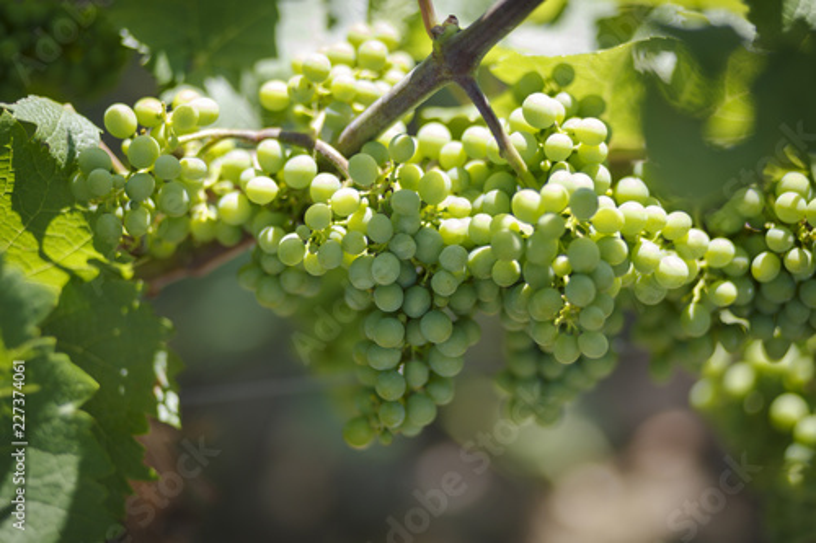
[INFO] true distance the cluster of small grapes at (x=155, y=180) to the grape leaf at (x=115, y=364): 0.07 m
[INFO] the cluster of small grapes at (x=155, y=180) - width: 0.05 m
